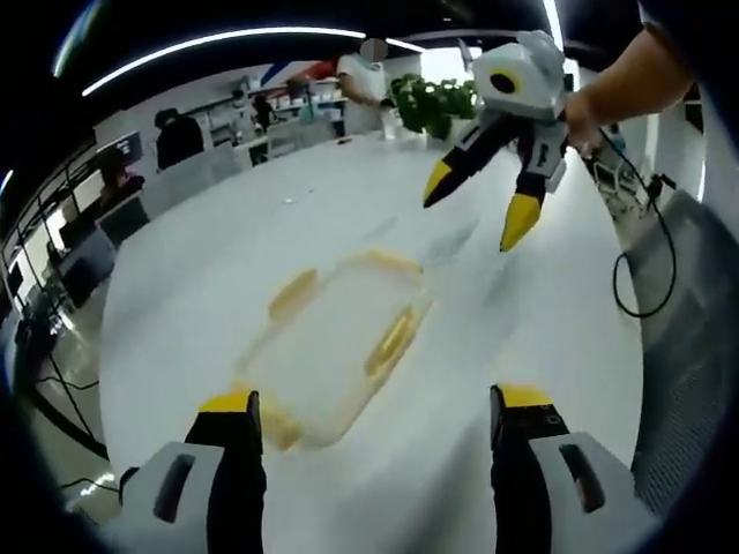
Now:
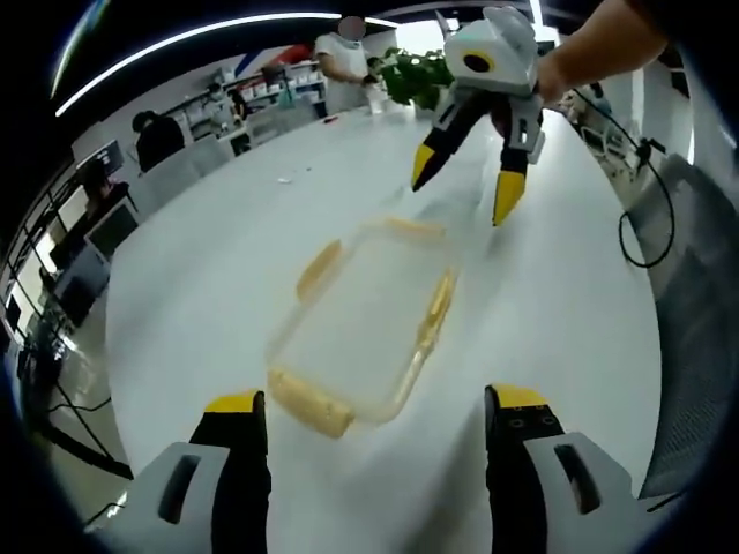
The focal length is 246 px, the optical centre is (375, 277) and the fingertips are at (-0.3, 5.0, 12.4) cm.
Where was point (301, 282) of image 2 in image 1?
[274, 304]
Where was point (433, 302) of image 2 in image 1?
[385, 339]
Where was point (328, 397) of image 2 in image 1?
[280, 414]
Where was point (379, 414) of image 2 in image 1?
[323, 437]
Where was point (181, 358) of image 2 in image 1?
[167, 356]
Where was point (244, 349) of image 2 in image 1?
[219, 358]
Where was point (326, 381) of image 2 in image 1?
[282, 399]
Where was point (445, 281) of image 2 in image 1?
[402, 319]
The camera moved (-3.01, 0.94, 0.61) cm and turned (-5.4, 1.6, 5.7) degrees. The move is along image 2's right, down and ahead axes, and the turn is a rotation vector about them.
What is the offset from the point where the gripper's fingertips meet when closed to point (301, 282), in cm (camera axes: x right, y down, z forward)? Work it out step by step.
Same point in image 1: (274, 304)
Lens distortion: too large to triangulate
Depth by eye ≈ 17.9 cm
Right of the camera = (x − centre x) × depth / focal length = (301 − 375) × 17.9 / 246 = -5.4 cm
Down from the camera = (y − centre y) × depth / focal length = (282 − 277) × 17.9 / 246 = 0.4 cm
From the fingertips = (right, down, depth) − fingertips = (-5.4, 0.4, 17.9) − (-0.3, 5.0, 12.4) = (-5.1, -4.6, 5.5) cm
If I closed now, would that point be between the fingertips? no
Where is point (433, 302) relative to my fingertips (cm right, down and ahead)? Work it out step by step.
Same point in image 1: (385, 339)
Lens distortion: small
Corrected for the turn = (385, 339) rotated by (5.4, -1.6, -5.7) degrees = (383, 314)
Parallax in x = 383 − 433 = -50 px
Pixels from centre = 383 − 375 = 8 px
Depth = (focal length × move right − pixels from centre × move ahead) / parallax = (246 × (-3.01) − 8 × 0.61) / (-50) = (-740.46 − 4.88) / (-50) = -745.34 / (-50) = 14.9 cm
Right of the camera = (x − centre x) × depth / focal length = (433 − 375) × 14.9 / 246 = 3.5 cm
Down from the camera = (y − centre y) × depth / focal length = (302 − 277) × 14.9 / 246 = 1.5 cm
From the fingertips = (right, down, depth) − fingertips = (3.5, 1.5, 14.9) − (-0.3, 5.0, 12.4) = (3.8, -3.5, 2.5) cm
If I closed now, would that point be between the fingertips? no
